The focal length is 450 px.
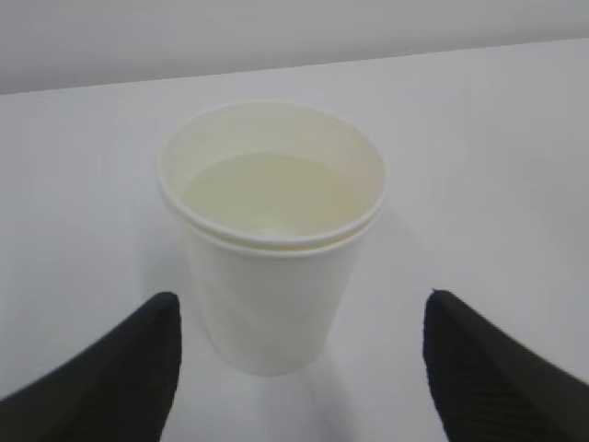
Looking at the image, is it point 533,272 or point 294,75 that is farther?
point 294,75

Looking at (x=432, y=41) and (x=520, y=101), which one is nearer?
(x=520, y=101)

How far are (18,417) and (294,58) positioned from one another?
40.1cm

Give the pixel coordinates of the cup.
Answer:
(271, 249)

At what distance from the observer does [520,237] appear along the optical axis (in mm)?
263

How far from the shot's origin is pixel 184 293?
8.61 inches

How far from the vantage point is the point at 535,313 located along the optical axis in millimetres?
223

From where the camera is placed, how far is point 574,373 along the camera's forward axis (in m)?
0.200

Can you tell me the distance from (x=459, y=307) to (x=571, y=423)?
3.8 cm

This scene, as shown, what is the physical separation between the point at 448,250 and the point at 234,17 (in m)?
0.263

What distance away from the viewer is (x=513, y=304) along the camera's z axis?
22.6 cm

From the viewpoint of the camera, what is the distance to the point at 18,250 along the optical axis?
23.2cm

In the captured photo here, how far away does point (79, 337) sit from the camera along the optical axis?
0.198 metres

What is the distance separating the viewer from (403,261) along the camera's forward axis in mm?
243

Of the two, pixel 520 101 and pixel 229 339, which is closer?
pixel 229 339

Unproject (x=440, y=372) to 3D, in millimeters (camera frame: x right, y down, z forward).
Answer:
(33, 37, 103)

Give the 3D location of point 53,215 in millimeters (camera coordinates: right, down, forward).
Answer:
(-133, 5, 253)

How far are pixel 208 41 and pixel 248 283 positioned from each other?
30.4cm
